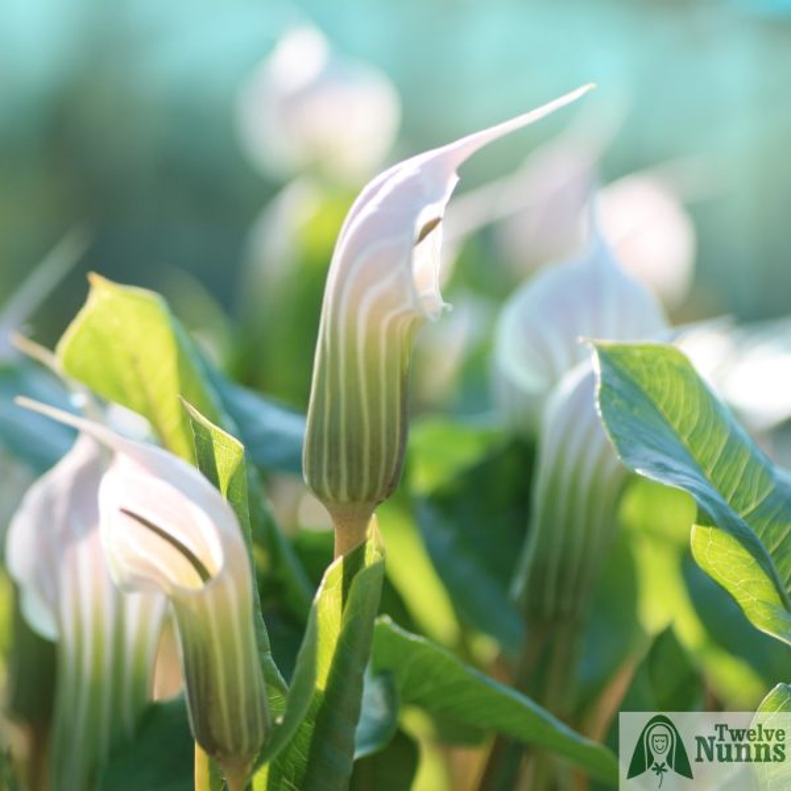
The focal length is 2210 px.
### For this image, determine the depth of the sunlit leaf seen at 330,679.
44 centimeters

